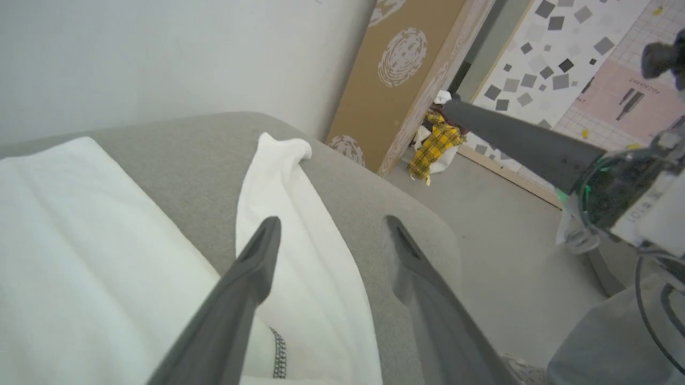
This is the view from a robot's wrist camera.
Operator: depth of the brown board @ (401, 69)
Tell me briefly.
Robot: About 83.9 cm.
Operator: What's the depth to the spot at pixel (352, 28)? Tell me briefly.
Robot: Close to 89.2 cm.
Operator: Give me the depth of the spot at pixel (185, 21). Answer in a sentence.
Robot: I'd say 45.5 cm.
Operator: Range to the spot at pixel (340, 157)? Tell me briefly.
Robot: Around 49.8 cm.
Operator: Is the spot at pixel (74, 32) more in the foreground than the spot at pixel (324, 69)? Write 1 for yes and 0 for no.
Robot: 1
Operator: Depth ordering question: the spot at pixel (241, 15) in front of the spot at pixel (371, 163) relative to the camera? Write 1 for yes and 0 for no.
Robot: 1
